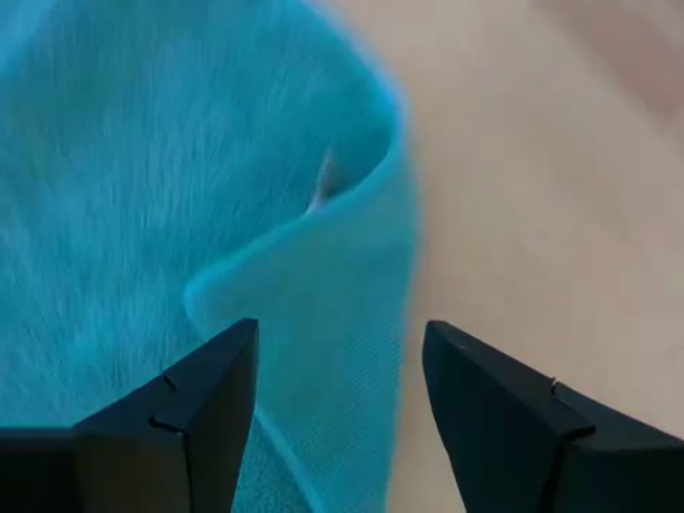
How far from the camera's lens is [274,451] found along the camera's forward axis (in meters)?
0.156

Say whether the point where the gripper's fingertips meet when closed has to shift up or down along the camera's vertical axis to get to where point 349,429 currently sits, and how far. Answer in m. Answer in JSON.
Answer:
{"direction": "down", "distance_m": 0.040}

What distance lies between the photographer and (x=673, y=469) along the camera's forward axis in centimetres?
4.6

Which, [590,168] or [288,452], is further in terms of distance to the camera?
[590,168]

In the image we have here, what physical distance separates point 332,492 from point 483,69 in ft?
0.574

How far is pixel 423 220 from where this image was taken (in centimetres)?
18.1

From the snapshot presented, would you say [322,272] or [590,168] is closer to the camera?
[322,272]

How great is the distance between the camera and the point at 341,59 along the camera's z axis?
0.190 meters

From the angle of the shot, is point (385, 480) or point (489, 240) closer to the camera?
point (385, 480)

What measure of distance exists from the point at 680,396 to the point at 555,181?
9.1 centimetres

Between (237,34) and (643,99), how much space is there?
0.171m

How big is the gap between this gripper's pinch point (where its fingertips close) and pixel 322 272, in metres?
0.063

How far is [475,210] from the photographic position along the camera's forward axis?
184 mm

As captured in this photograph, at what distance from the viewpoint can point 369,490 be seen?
15.7cm

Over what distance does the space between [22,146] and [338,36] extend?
0.439 feet

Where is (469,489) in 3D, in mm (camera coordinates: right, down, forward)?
(23, 42, 85)

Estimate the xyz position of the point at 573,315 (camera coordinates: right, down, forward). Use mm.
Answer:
(86, 22, 179)

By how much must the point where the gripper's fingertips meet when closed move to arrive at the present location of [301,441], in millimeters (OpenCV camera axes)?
(-15, 43, 48)

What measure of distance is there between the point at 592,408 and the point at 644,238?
14.9 cm

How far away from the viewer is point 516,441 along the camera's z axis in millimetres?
71

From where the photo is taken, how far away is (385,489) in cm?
15.8

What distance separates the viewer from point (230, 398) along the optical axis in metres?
0.067

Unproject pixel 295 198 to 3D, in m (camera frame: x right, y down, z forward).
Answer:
(-0.018, -0.022, 0.176)

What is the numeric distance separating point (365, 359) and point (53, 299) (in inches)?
4.53

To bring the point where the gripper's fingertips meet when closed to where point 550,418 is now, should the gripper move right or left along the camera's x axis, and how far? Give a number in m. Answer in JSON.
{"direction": "right", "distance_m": 0.027}
